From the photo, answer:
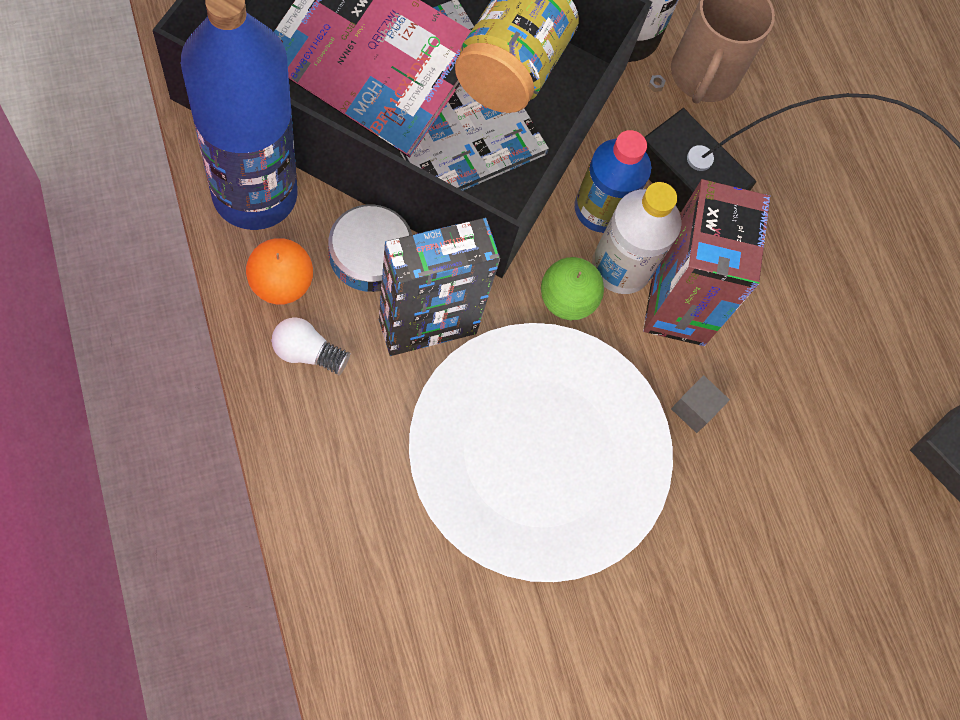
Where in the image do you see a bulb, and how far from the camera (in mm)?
[307, 346], 1071 mm

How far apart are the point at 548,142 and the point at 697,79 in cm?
18.0

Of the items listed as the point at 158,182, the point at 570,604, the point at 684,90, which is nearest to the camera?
the point at 570,604

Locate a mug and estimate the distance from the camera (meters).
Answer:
(716, 53), 1.169 meters

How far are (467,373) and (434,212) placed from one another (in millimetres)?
162

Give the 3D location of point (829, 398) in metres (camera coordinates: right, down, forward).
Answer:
(0.361, 0.040, 1.157)

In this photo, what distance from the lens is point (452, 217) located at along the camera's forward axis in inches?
43.21

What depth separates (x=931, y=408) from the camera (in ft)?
3.827

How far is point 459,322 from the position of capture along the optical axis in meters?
1.086

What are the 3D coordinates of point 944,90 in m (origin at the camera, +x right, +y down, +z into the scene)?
(0.541, -0.314, 1.305)

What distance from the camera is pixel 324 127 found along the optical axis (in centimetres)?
106.9

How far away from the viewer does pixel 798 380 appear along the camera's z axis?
3.805 feet

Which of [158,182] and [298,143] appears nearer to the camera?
[298,143]

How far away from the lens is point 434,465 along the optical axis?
107.0 cm

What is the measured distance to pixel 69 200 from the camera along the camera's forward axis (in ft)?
5.849

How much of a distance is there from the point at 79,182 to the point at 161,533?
23.22 inches

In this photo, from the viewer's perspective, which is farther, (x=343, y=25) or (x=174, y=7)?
(x=343, y=25)

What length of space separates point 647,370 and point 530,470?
0.540ft

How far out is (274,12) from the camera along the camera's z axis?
1232 millimetres
